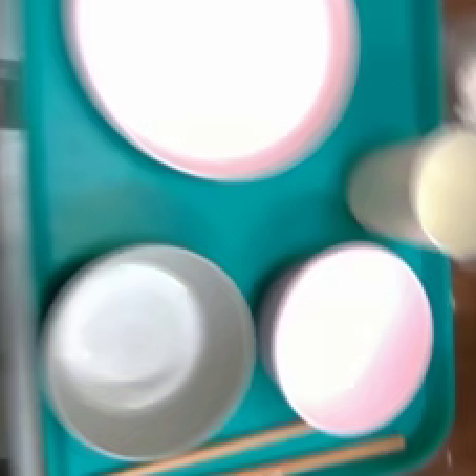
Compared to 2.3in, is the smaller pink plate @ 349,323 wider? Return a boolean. True
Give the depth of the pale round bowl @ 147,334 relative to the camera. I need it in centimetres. It's about 42.1cm away.
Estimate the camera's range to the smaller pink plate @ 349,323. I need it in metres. About 0.467m from the camera.
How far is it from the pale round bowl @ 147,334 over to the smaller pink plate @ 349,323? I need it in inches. That's roughly 5.5in.
